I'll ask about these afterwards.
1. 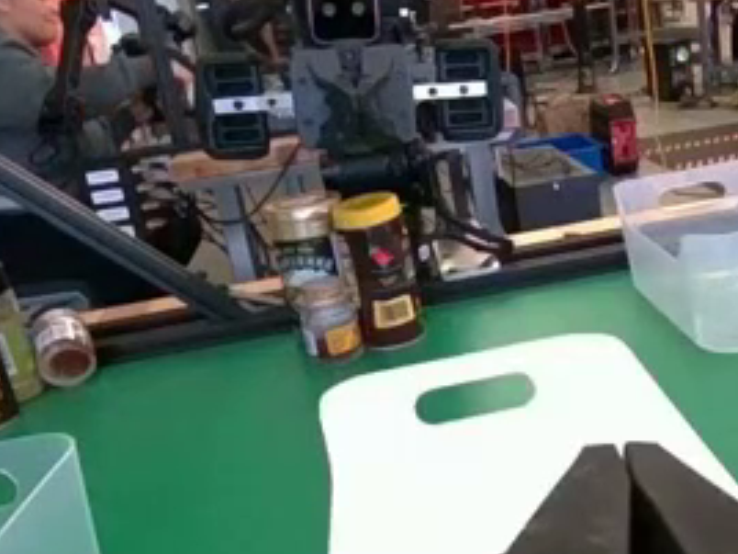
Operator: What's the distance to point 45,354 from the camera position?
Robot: Somewhere near 0.739 meters.
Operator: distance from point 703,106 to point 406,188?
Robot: They're about 5.047 meters apart.
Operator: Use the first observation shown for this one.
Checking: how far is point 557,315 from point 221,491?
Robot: Best guess: 0.294 meters.
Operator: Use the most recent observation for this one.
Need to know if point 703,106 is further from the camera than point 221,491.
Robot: yes
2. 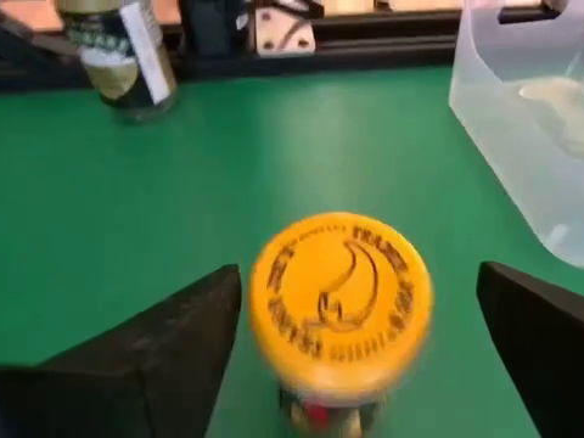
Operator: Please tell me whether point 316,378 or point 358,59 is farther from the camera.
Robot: Point 358,59, I'd say.
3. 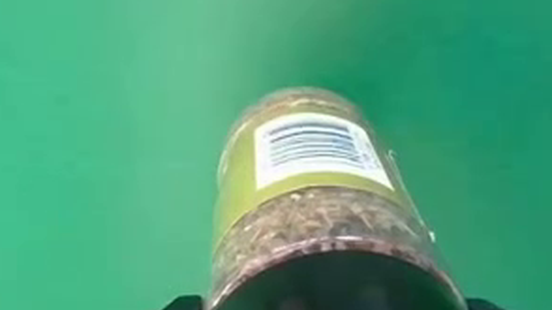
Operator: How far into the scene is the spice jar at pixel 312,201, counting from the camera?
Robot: Depth: 0.097 meters.
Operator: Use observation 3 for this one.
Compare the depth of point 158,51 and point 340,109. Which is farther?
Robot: point 158,51
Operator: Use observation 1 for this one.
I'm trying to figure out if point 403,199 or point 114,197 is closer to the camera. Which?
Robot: Point 403,199 is closer.
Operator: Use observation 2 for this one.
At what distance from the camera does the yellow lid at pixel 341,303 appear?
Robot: Depth: 0.102 meters.
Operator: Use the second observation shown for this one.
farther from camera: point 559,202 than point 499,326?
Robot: yes
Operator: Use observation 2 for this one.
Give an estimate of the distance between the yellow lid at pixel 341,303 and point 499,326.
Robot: Straight line: 0.039 meters.
